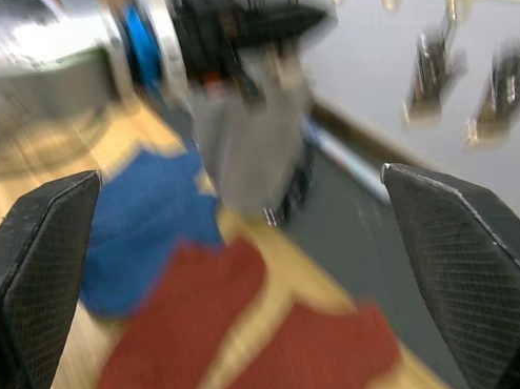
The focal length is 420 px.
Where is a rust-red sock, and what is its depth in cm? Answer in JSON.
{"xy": [166, 349], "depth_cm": 34.8}
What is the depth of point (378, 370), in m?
0.34
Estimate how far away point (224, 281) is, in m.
0.39
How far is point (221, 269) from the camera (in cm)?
39.5
